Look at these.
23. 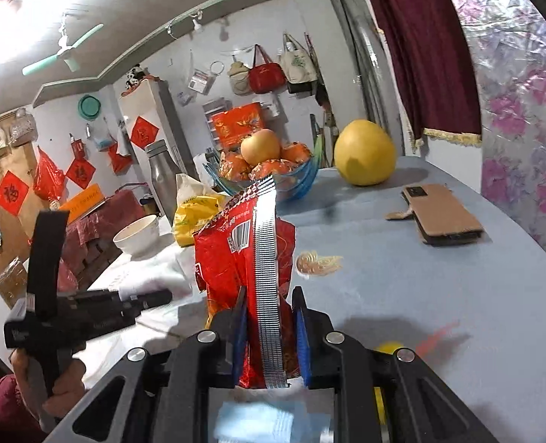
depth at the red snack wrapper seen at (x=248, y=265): 0.110 metres
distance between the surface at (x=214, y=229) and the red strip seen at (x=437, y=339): 0.186 metres
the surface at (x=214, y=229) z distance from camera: 0.139 metres
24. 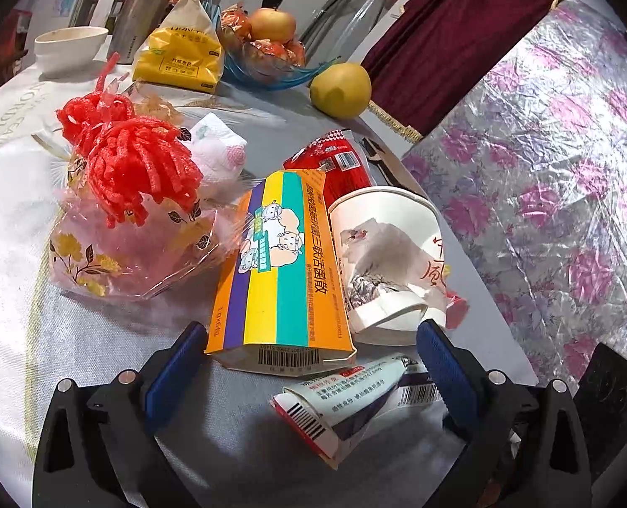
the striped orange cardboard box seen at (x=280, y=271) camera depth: 0.106 metres
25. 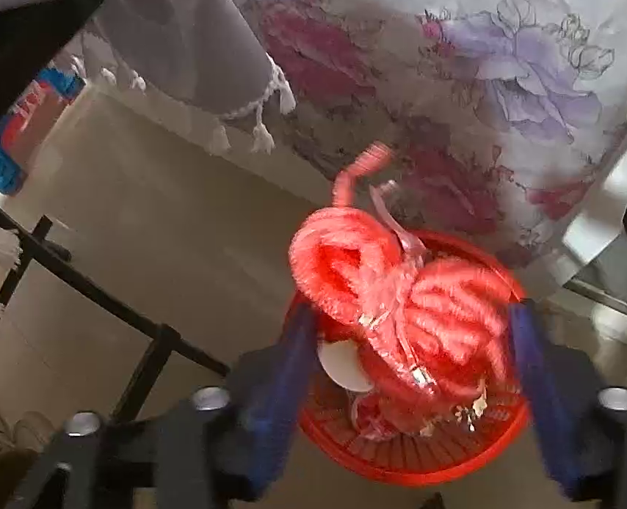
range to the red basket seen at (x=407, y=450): 0.378 metres
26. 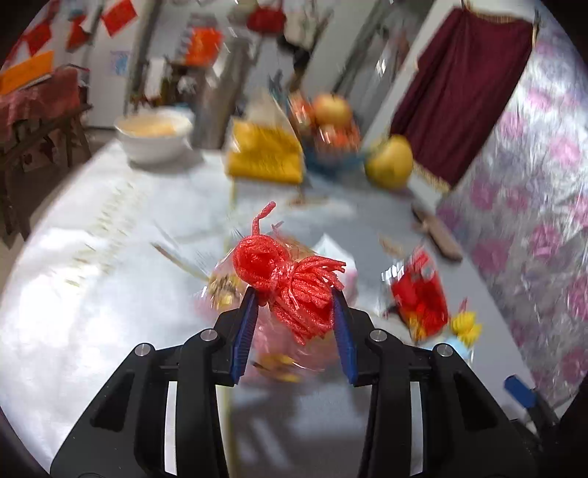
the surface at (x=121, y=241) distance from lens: 0.173 metres
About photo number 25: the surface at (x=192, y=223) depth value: 0.916 metres
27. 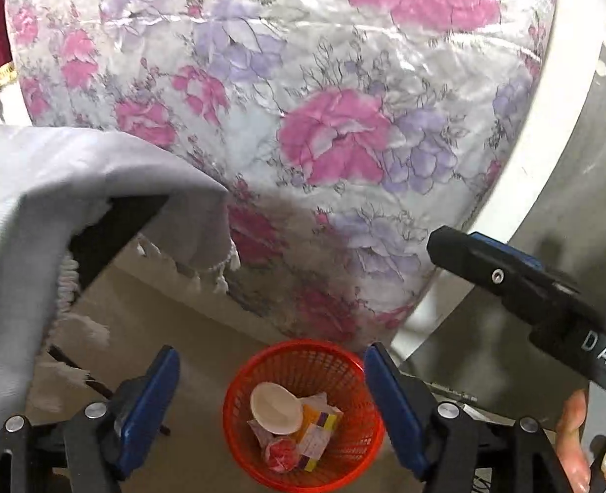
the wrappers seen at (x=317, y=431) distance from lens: 0.387 metres
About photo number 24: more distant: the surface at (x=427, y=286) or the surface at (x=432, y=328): The surface at (x=427, y=286)
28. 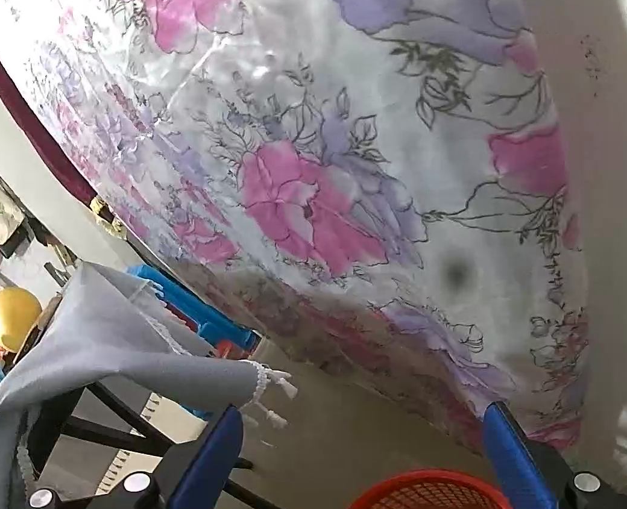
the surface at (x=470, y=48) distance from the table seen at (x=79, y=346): 0.246 metres
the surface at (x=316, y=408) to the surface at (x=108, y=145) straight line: 0.883 metres
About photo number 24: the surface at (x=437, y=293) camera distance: 0.136 metres
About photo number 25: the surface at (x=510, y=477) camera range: 0.640 metres
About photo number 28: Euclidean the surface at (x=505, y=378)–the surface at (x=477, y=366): 0.016 metres
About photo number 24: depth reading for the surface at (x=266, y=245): 0.115 metres
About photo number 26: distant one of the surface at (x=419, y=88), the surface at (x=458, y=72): The surface at (x=419, y=88)
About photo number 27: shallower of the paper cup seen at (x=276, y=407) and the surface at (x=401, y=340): The paper cup seen at (x=276, y=407)
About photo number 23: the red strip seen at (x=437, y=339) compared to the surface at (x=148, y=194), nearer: The red strip seen at (x=437, y=339)
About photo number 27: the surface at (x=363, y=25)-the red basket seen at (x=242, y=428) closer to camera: The surface at (x=363, y=25)
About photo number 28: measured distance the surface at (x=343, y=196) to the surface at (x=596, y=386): 0.298 metres
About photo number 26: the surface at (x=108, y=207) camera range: 0.190 metres
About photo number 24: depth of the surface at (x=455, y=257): 0.380 metres
